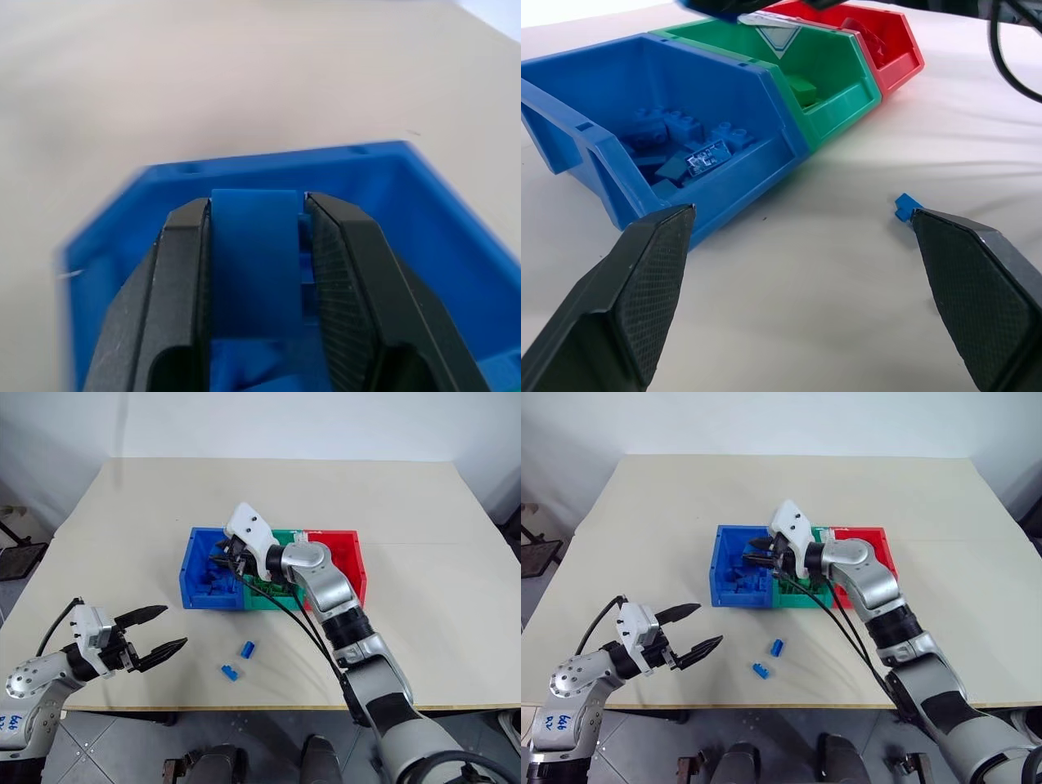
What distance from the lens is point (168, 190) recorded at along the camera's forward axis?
174 mm

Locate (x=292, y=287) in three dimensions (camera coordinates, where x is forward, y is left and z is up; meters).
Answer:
(0.090, -0.006, -0.019)

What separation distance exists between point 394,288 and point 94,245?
0.456 feet

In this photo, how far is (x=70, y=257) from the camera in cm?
17.1

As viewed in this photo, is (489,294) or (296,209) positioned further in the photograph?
(489,294)

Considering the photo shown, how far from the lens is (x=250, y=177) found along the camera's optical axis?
189mm

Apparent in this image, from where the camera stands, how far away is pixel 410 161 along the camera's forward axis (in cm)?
21.9

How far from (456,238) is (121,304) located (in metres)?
0.175

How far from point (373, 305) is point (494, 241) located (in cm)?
15.0

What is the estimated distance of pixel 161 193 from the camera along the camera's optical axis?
0.570ft

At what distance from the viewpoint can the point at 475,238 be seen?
191 millimetres

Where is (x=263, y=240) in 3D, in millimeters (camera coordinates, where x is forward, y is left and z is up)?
(91, -1, -9)

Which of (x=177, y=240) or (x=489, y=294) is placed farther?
(x=489, y=294)

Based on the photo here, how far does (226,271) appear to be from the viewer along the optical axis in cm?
8.9

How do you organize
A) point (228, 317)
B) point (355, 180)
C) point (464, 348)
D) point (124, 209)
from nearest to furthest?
point (464, 348)
point (228, 317)
point (124, 209)
point (355, 180)

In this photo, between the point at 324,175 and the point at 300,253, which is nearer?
the point at 300,253

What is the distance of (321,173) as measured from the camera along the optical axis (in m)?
0.206

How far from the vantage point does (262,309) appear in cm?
8.9

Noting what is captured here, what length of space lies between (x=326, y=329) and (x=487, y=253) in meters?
0.137

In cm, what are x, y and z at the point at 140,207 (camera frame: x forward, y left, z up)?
(17.4, 4.9, -0.5)

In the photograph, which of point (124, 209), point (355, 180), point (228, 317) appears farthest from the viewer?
point (355, 180)

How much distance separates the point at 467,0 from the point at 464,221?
0.675 metres
